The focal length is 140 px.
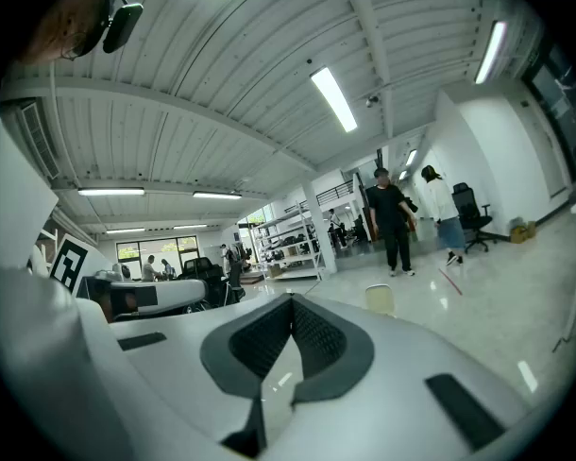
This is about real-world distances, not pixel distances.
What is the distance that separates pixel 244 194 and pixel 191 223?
2370mm

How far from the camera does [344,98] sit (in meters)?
1.235

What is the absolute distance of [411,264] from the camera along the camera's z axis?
2159 mm

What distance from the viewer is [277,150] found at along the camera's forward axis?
2287 millimetres

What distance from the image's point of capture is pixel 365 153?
284.0 centimetres

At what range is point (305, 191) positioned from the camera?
383.9 centimetres

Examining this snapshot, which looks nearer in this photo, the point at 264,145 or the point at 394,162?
the point at 264,145

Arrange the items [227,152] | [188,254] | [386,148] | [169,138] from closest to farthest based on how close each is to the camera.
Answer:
[169,138] < [227,152] < [386,148] < [188,254]

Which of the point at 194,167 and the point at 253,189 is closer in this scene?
the point at 194,167

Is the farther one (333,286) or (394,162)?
(394,162)

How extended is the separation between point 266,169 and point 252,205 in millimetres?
2217

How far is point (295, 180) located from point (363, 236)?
12.081 ft

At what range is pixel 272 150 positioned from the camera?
2.308m

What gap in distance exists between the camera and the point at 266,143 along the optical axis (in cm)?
211.5

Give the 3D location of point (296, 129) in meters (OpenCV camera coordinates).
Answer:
(0.149, -1.741, 2.142)

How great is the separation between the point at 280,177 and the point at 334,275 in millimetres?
2944

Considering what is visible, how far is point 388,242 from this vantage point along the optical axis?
2.030 meters

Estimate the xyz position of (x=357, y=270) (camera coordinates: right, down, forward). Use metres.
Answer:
(1.615, 0.948, 3.067)

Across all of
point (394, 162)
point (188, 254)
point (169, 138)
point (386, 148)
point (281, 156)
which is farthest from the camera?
point (188, 254)

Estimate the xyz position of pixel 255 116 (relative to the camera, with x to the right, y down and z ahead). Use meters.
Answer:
(-0.477, -1.629, 1.683)

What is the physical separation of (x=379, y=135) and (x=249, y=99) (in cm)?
287.4

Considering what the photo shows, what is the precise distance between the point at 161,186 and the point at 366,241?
21.501 ft

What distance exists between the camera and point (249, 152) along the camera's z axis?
2435mm
